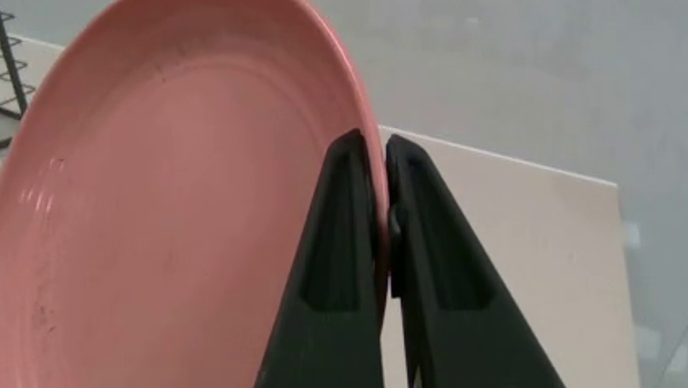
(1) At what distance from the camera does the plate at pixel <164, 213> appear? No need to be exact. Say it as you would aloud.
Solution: Seventeen centimetres.
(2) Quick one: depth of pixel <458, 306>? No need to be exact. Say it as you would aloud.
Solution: Eight centimetres.
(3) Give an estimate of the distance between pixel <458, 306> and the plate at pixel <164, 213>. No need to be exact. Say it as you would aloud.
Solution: Twelve centimetres.
